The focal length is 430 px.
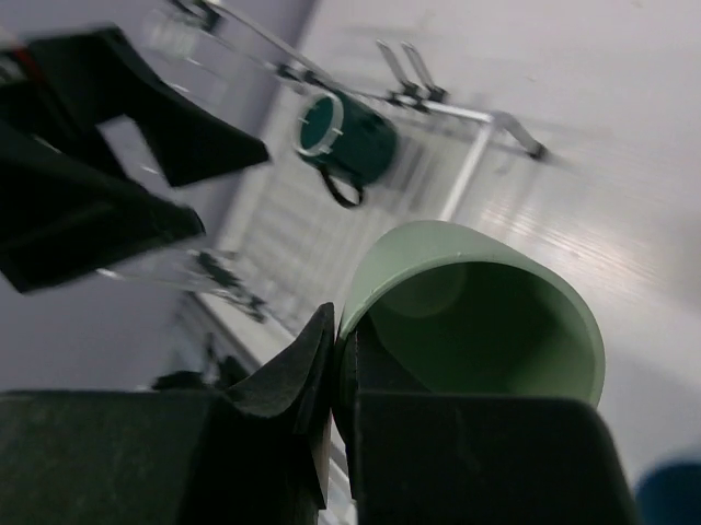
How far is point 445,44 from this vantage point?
52.2 centimetres

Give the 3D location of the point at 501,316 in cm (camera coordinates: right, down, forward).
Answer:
(5.8, 2.3, 17.5)

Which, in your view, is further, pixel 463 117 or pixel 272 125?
pixel 272 125

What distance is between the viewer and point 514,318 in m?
0.167

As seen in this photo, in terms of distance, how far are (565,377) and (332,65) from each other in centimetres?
62.5

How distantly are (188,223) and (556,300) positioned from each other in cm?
14.5

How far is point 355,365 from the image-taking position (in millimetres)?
90

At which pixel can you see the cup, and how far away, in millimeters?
[482, 317], 184 millimeters

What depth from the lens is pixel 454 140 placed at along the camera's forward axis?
0.489 metres

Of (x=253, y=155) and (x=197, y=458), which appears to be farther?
(x=253, y=155)

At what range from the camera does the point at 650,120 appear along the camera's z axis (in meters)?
0.365

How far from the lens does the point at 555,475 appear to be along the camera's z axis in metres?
0.030

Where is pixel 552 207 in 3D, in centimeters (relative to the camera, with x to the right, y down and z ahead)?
(18.4, -5.0, 40.7)

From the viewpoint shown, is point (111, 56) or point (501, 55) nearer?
point (111, 56)

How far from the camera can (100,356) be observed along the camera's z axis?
0.752 meters

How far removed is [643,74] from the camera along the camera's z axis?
37.5cm

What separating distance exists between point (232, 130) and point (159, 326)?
662 millimetres

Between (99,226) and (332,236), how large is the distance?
413mm
